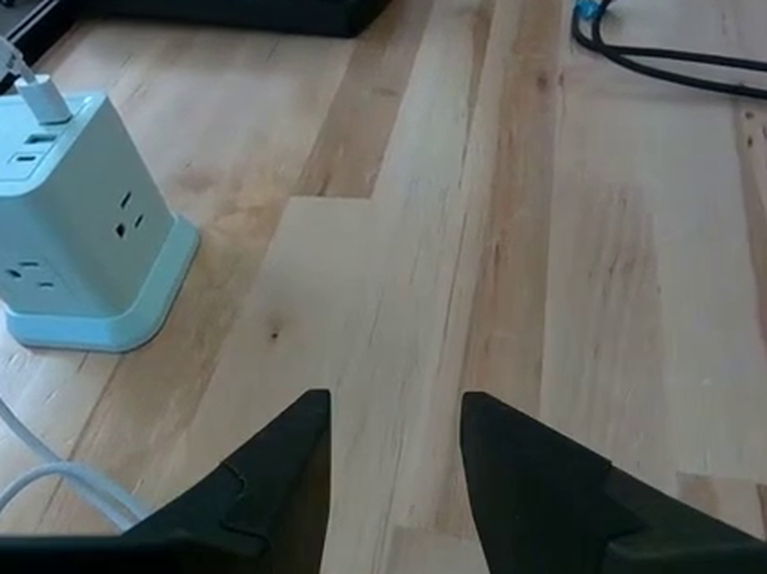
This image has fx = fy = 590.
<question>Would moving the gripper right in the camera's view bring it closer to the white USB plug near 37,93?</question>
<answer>no</answer>
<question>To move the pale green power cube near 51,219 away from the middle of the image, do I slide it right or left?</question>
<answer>left</answer>
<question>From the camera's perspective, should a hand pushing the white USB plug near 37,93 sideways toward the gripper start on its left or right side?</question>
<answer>left</answer>
